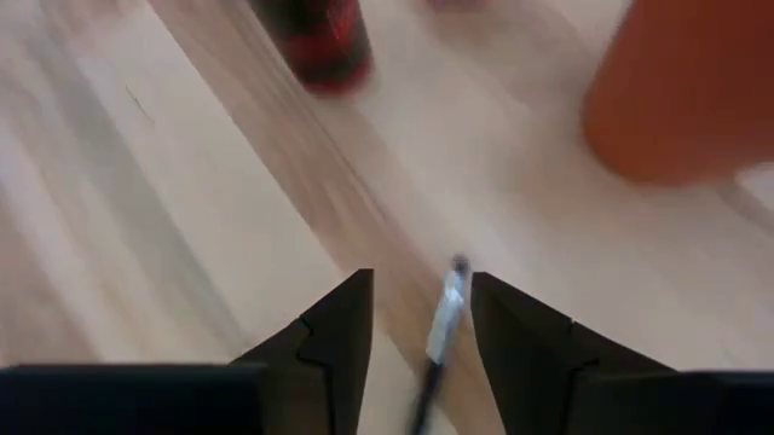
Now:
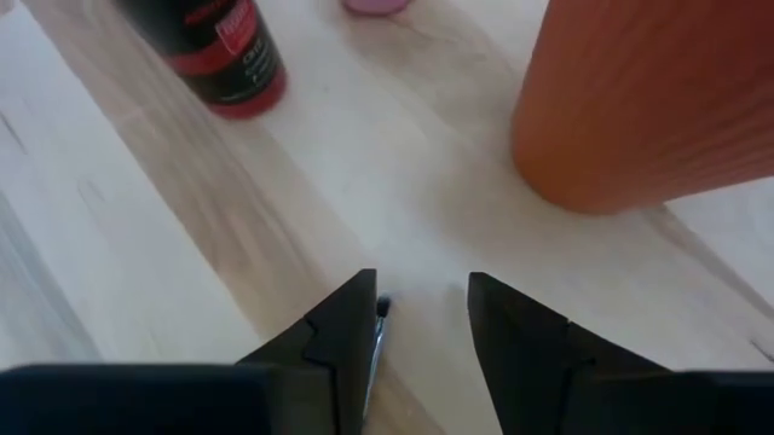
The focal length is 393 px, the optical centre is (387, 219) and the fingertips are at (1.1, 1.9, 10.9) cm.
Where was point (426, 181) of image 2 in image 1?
[500, 156]
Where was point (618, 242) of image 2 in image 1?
[686, 215]
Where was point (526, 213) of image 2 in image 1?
[595, 185]
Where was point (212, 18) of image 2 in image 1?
[325, 7]
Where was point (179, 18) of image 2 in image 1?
[299, 9]
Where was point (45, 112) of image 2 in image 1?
[165, 90]
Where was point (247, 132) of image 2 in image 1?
[337, 108]
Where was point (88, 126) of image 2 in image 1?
[201, 103]
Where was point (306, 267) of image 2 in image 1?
[393, 232]
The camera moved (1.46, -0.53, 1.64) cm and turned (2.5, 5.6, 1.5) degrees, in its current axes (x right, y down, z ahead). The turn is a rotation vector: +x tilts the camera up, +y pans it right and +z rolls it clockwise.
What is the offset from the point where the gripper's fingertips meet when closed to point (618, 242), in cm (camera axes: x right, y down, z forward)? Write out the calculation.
Same point in image 1: (686, 215)
Lens distortion: small
Without the rotation = (686, 215) rotated by (-2.5, -5.6, -1.5) degrees = (629, 225)
Parallax in y = 225 - 242 = -17 px
Pixels from centre = 225 - 219 = 6 px
Depth = (focal length × move down - pixels from centre × move ahead) / parallax = (393 × (-0.53) - 6 × 1.64) / (-17) = (-208.29 - 9.84) / (-17) = -218.13 / (-17) = 12.8 cm
Right of the camera = (x - centre x) × depth / focal length = (618 - 387) × 12.8 / 393 = 7.5 cm
Down from the camera = (y - centre y) × depth / focal length = (242 - 219) × 12.8 / 393 = 0.7 cm
Offset = (right, down, depth) - fingertips = (7.5, 0.7, 12.8) - (1.1, 1.9, 10.9) = (6.4, -1.2, 1.9) cm
Between the fingers? no
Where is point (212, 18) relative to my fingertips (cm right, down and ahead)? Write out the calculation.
Same point in image 1: (325, 7)
Lens distortion: small
Without the rotation = (325, 7) rotated by (-2.5, -5.6, -1.5) degrees = (281, 27)
Parallax in x = 281 - 212 = 69 px
Pixels from centre = 281 - 387 = -106 px
Depth = (focal length × move right - pixels from centre × move ahead) / parallax = (393 × 1.46 - (-106) × 1.64) / 69 = (573.78 - (-173.84)) / 69 = 747.62 / 69 = 10.8 cm
Right of the camera = (x - centre x) × depth / focal length = (212 - 387) × 10.8 / 393 = -4.8 cm
Down from the camera = (y - centre y) × depth / focal length = (18 - 219) × 10.8 / 393 = -5.5 cm
Offset = (right, down, depth) - fingertips = (-4.8, -5.5, 10.8) - (1.1, 1.9, 10.9) = (-5.9, -7.4, -0.1) cm
Between the fingers? no
